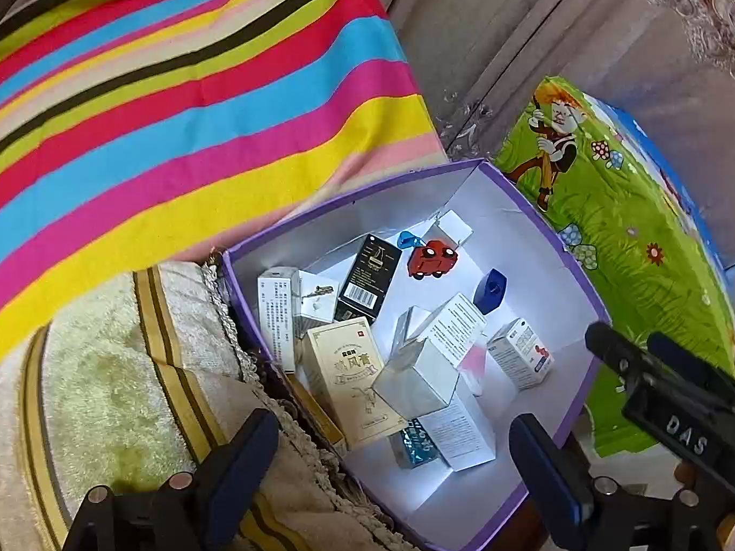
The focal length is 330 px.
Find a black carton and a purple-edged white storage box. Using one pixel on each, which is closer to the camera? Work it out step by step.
Black carton: at (369, 276), depth ~ 29.3 cm
Purple-edged white storage box: at (576, 273), depth ~ 32.3 cm
Compare the depths: 29.3 < 32.3
Closer: black carton
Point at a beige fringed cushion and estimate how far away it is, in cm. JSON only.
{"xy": [130, 382], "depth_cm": 8.6}
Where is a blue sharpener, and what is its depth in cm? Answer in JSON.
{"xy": [490, 297], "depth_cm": 36.3}
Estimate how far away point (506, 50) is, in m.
0.63
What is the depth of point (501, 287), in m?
0.37
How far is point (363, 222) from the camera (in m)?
0.28
